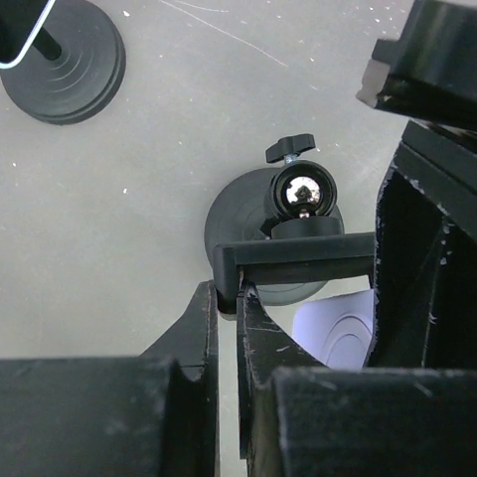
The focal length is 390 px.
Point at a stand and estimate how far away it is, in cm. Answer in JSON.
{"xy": [66, 79], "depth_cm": 33.0}
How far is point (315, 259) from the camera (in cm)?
13.4
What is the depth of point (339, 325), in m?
0.158
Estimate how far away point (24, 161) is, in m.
0.347
